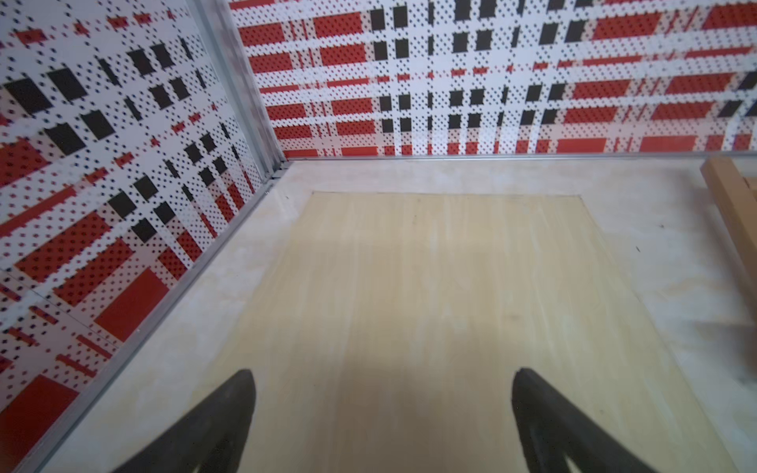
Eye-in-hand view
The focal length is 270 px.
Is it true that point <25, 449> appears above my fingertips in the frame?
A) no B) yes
A
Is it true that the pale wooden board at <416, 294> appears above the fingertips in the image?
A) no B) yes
B
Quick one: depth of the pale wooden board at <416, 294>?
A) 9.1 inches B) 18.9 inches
A
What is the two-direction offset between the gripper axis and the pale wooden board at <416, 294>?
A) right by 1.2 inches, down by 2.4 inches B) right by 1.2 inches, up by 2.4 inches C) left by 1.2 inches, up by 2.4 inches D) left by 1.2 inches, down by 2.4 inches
A
